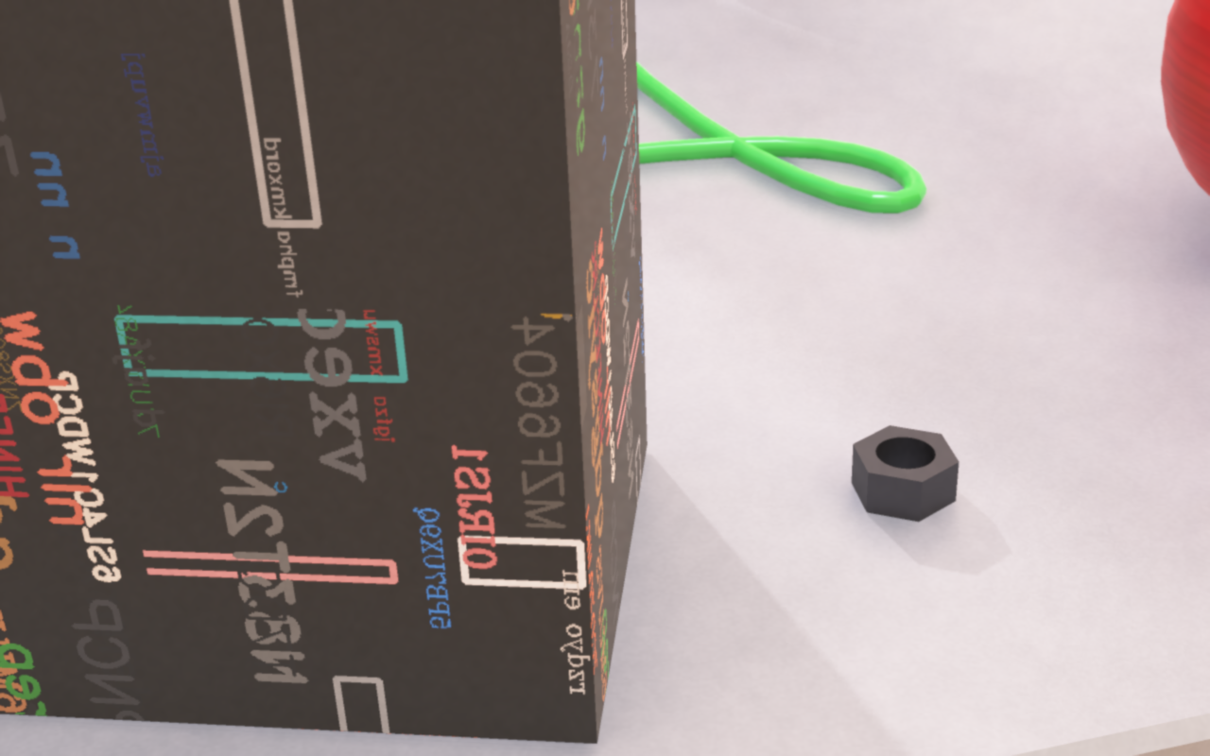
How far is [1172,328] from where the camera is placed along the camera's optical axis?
0.271 meters

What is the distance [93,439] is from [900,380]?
131 mm

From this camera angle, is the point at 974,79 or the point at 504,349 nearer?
the point at 504,349

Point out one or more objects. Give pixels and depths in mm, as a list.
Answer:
- nut (905,472): 225 mm

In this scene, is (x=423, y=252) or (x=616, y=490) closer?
(x=423, y=252)

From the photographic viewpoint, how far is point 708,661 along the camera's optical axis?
0.666 feet

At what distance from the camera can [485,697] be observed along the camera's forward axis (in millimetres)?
188

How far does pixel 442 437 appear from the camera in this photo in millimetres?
171

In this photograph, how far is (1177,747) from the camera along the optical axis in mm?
190

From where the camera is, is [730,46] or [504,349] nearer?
[504,349]

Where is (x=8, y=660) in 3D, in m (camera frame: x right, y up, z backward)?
(-0.069, -0.033, -0.194)

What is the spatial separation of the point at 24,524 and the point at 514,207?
0.069 m

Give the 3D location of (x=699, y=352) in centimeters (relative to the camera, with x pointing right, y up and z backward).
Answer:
(1.5, 0.4, -27.0)

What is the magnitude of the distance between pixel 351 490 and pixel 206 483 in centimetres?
1.6

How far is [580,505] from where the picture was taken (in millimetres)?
174

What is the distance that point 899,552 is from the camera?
0.221 metres

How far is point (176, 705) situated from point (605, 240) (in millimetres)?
74

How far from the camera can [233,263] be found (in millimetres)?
164
